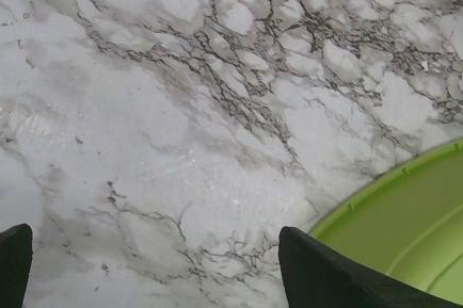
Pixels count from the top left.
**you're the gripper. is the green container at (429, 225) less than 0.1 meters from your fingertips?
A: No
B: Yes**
A

